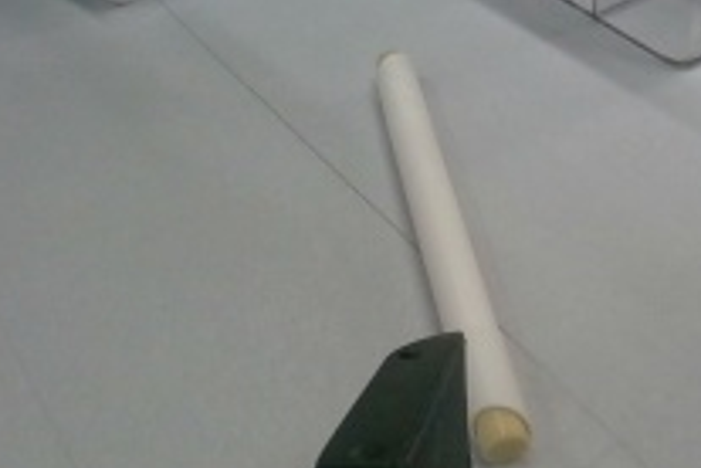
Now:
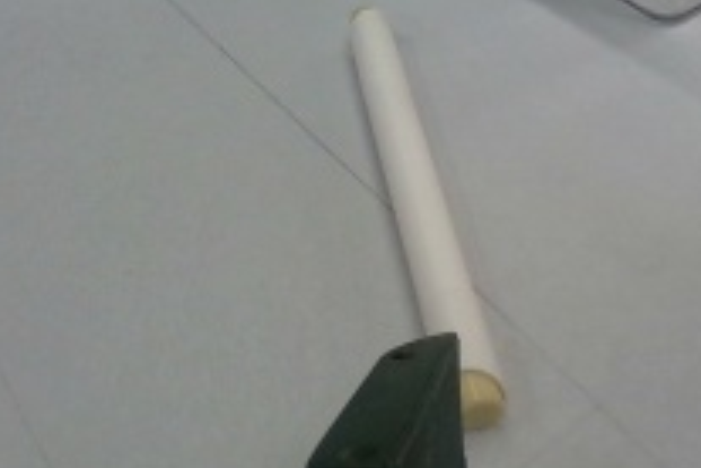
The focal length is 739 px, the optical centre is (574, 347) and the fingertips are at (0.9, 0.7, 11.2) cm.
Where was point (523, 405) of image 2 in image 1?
[546, 440]
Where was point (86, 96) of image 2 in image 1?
[121, 135]
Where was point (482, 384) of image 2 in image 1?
[508, 420]
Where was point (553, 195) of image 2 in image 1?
[573, 234]
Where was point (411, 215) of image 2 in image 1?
[437, 254]
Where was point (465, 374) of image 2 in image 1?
[492, 411]
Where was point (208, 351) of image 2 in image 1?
[242, 385]
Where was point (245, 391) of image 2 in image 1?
[278, 425]
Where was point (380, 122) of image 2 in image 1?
[406, 163]
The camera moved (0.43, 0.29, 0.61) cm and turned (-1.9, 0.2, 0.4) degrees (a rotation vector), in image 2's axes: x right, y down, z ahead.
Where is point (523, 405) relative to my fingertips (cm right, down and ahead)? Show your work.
In image 1: (546, 440)
Lens distortion: small
With the camera's turn undone = (546, 440) rotated by (1.9, -0.2, -0.4) degrees = (544, 415)
Shift in x = 544 - 523 = 21 px
Pixels from centre = 544 - 574 = -30 px
Depth = (focal length * move right - pixels from centre * move ahead) / shift = (739 * 0.43 - (-30) * 0.61) / 21 = (317.77 - (-18.3)) / 21 = 336.07 / 21 = 16.0 cm
Right of the camera = (x - centre x) * depth / focal length = (523 - 574) * 16.0 / 739 = -1.1 cm
Down from the camera = (y - centre y) * depth / focal length = (405 - 347) * 16.0 / 739 = 1.3 cm
From the fingertips = (right, down, depth) - fingertips = (-1.1, 1.3, 16.0) - (0.9, 0.7, 11.2) = (-2.0, 0.6, 4.8) cm
Would the fingertips close on that exact spot? no
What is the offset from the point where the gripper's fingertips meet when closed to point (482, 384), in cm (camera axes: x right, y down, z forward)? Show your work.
In image 1: (508, 420)
Lens distortion: small
With the camera's turn undone = (508, 420) rotated by (1.9, -0.2, -0.4) degrees = (506, 396)
Shift in x = 506 - 482 = 24 px
Pixels from centre = 506 - 574 = -68 px
Depth = (focal length * move right - pixels from centre * move ahead) / shift = (739 * 0.43 - (-68) * 0.61) / 24 = (317.77 - (-41.48)) / 24 = 359.25 / 24 = 15.0 cm
Right of the camera = (x - centre x) * depth / focal length = (482 - 574) * 15.0 / 739 = -1.9 cm
Down from the camera = (y - centre y) * depth / focal length = (384 - 347) * 15.0 / 739 = 0.8 cm
From the fingertips = (right, down, depth) - fingertips = (-1.9, 0.8, 15.0) - (0.9, 0.7, 11.2) = (-2.8, 0.1, 3.8) cm
Would the fingertips close on that exact spot? no
